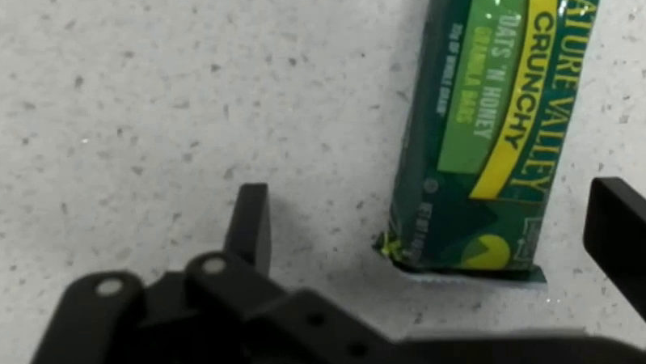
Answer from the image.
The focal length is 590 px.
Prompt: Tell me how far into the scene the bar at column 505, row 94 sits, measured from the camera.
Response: About 0.154 meters

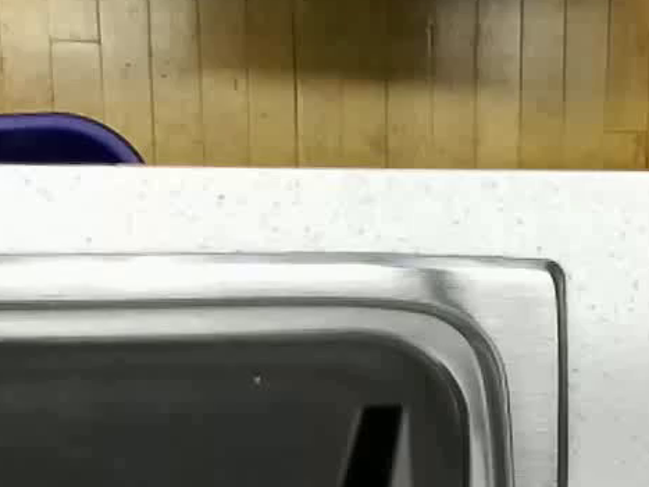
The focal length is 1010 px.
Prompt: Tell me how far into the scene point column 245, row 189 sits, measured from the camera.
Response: About 0.486 meters

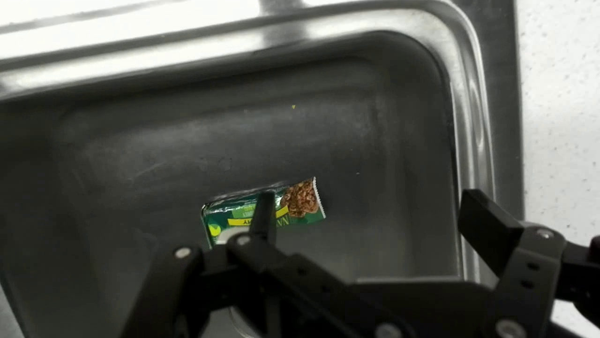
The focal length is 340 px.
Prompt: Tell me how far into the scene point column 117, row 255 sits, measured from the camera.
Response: About 0.390 meters

